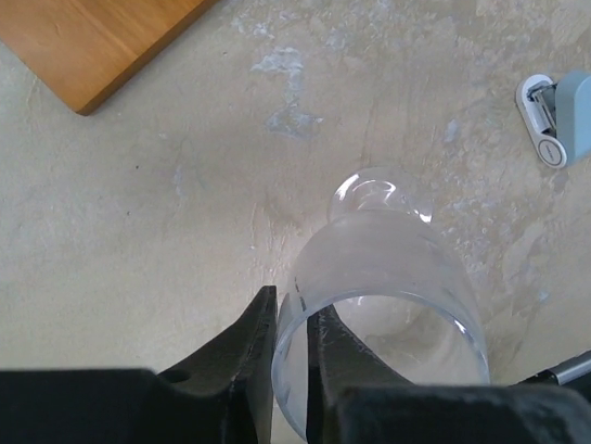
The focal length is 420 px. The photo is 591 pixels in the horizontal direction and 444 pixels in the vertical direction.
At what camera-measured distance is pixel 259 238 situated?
0.283 meters

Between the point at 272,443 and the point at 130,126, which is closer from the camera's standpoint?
the point at 272,443

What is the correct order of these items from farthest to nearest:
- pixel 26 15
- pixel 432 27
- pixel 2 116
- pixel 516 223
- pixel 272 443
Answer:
pixel 516 223 → pixel 432 27 → pixel 2 116 → pixel 26 15 → pixel 272 443

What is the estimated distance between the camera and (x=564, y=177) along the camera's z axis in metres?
0.307

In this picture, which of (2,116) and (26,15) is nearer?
(26,15)

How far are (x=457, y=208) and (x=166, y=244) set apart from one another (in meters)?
0.202

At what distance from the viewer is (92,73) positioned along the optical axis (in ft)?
0.787

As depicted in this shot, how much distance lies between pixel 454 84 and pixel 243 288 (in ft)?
0.663

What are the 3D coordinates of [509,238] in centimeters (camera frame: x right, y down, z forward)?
(16.0, 1.2, 30.7)

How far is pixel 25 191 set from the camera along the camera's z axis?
26.2cm

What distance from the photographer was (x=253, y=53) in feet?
0.879

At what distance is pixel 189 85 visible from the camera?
265mm

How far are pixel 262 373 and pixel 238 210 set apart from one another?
209 millimetres

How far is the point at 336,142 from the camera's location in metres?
0.282

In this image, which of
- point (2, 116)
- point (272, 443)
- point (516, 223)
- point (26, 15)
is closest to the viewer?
point (272, 443)

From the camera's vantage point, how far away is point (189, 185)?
0.896ft

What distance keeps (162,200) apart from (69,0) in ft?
0.391

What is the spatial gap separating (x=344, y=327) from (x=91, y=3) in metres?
0.232

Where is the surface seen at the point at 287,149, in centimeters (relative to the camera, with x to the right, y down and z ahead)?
(-0.5, -4.8, 27.8)

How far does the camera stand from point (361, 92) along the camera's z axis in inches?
11.00

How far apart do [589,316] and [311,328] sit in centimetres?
32.6

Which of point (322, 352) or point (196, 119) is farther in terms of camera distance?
point (196, 119)

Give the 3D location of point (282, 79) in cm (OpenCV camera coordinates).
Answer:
(-0.8, -9.1, 27.2)
